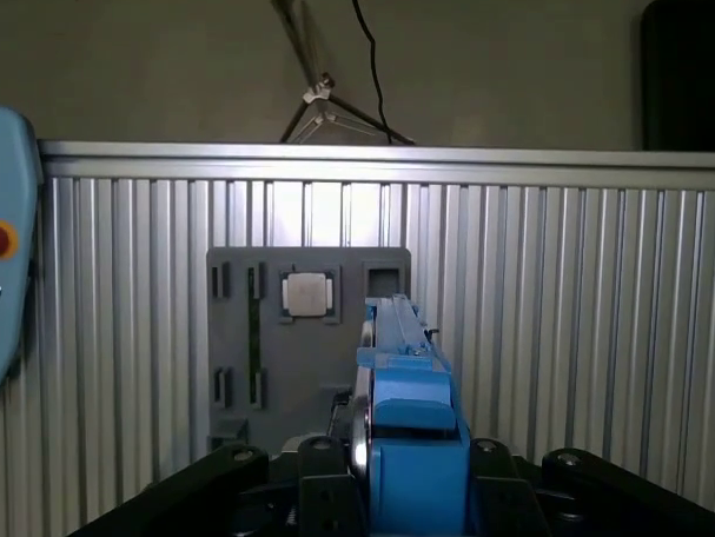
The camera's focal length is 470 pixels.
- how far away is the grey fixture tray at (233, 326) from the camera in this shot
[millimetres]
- It's roughly 469 mm from the lens.
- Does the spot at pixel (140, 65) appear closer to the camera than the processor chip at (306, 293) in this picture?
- No.
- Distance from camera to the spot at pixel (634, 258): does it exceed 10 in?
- Yes.
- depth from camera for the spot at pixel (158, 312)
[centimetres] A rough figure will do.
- Roughly 48 cm from the viewpoint.
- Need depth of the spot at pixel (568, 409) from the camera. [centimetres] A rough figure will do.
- Roughly 48 cm from the viewpoint.
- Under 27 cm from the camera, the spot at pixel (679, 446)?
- No.
